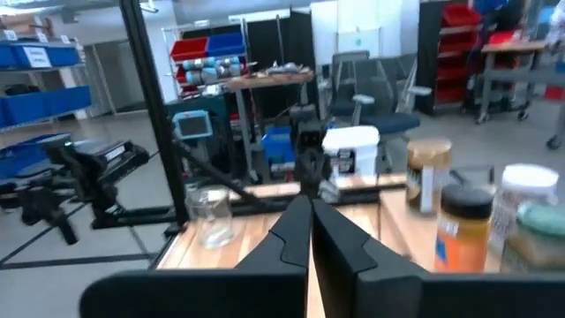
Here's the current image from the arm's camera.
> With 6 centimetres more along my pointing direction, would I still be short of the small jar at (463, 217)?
yes
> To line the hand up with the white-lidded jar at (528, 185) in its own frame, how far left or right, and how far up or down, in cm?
In the gripper frame, pointing the fingers straight at the white-lidded jar at (528, 185) calls for a shift of 24.3 centimetres right and 7.1 centimetres down.
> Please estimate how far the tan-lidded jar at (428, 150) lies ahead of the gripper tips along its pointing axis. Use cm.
Along where the gripper points, the separation between its tips and the tan-lidded jar at (428, 150) is 29.1 centimetres.
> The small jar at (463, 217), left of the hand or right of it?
With respect to the fingers, the small jar at (463, 217) is located on the right.
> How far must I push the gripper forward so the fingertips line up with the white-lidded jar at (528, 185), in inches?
Only counting the approach direction, the white-lidded jar at (528, 185) is forward of the fingertip plane by 6.8 inches.
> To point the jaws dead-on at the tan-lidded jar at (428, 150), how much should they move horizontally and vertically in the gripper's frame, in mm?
The alignment correction needed for the tan-lidded jar at (428, 150) in the end effector's frame is 195 millimetres right and 73 millimetres down.
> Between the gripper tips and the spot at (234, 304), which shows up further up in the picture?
The gripper tips are further up in the picture.
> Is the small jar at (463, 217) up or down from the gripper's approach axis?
To aim directly at the small jar at (463, 217), the end effector must shift, in its own frame, down.
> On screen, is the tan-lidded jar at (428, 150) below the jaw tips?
No.
